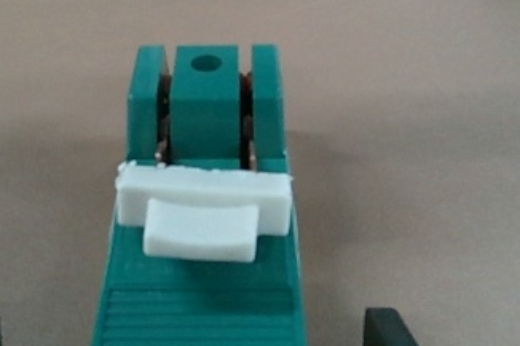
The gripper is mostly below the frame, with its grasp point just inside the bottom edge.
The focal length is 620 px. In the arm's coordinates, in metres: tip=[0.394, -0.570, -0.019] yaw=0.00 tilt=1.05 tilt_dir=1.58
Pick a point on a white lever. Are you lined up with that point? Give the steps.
White lever: pixel (201, 228)
Where the gripper would land, going straight down: (181, 344)
Offset right in the picture ≈ 0.008 m
Offset up in the picture ≈ -0.010 m (measured in the arm's xy plane; from this camera angle, the point appears above the landing spot)
Picture right, in the arm's axes = (cos(yaw), sin(yaw)) = (cos(0.00), sin(0.00)) = (1.000, 0.000)
Picture up, in the arm's axes = (-sin(yaw), cos(yaw)) = (0.000, 1.000)
Move = offset right × picture right + offset up × picture up = 0.008 × (1.000, 0.000) + (-0.010) × (0.000, 1.000) = (0.008, -0.010) m
Goal = tip + move = (0.394, -0.570) + (0.008, -0.010) = (0.402, -0.580) m
Length of the move = √(0.008² + (-0.010)²) = 0.013 m
Lined up (within 0.02 m)? 0.013 < 0.02, so yes
